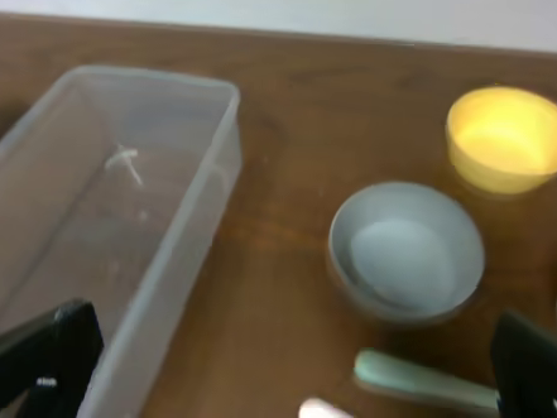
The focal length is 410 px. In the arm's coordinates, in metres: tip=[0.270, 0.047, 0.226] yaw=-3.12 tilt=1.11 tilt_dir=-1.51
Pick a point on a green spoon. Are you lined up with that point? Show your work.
Green spoon: at (419, 380)
Going straight down, the gripper lands: below the picture
Offset right in the picture ≈ 0.076 m
Offset up in the picture ≈ 0.047 m
Picture right, in the arm's axes = (cos(yaw), sin(yaw)) = (cos(-3.12), sin(-3.12)) = (-1.000, -0.022)
Picture up, in the arm's axes = (-sin(yaw), cos(yaw)) = (0.022, -1.000)
Move = offset right * picture right + offset up * picture up = 0.076 * (-1.000, -0.022) + 0.047 * (0.022, -1.000) = (-0.075, -0.049) m
Goal = tip + move = (0.270, 0.047) + (-0.075, -0.049) = (0.195, -0.002) m
Distance to move = sqrt((-0.075)^2 + (-0.049)^2) = 0.090 m
Lined up (within 0.02 m)? 0.090 >= 0.02, so no
